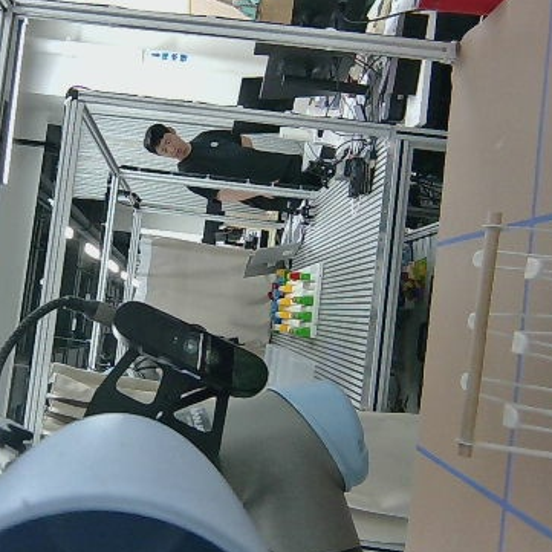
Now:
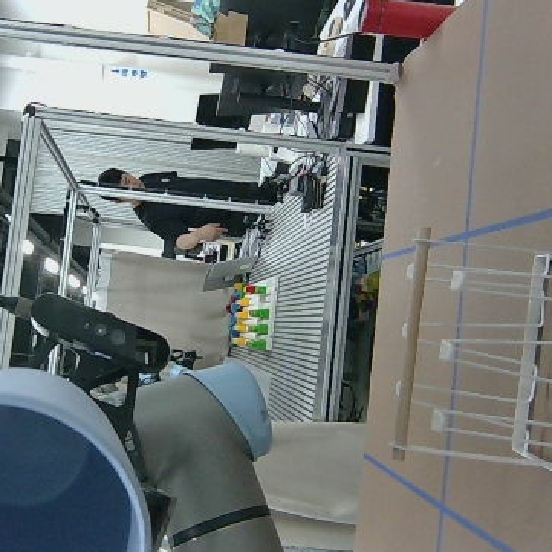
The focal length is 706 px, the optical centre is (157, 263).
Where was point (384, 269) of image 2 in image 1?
[439, 257]
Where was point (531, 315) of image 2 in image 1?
out of view
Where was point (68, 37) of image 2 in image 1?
[111, 17]
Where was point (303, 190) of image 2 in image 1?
[350, 175]
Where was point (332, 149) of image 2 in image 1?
[382, 132]
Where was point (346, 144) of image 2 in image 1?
[396, 127]
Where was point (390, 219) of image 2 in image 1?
[447, 204]
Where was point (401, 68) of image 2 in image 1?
[459, 46]
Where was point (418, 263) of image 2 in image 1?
[487, 250]
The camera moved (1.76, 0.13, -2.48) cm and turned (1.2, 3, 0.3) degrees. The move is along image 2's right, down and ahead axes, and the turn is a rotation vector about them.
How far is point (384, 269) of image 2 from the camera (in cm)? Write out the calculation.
In image 1: (439, 257)
Lens distortion: small
Without the rotation = (439, 257) rotated by (-1.2, -3, -0.3) degrees = (397, 270)
Disparity in x = 397 - 384 = 13 px
Pixels from centre = 397 - 157 = 240 px
Depth = (focal length * move right - pixels from centre * move ahead) / disparity = (706 * 1.76 - 240 * (-2.48)) / 13 = (1242.56 - (-595.2)) / 13 = 1837.76 / 13 = 141.4 cm
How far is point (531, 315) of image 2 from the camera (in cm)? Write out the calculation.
In image 1: out of view, so can't triangulate
Estimated depth: about 83.3 cm
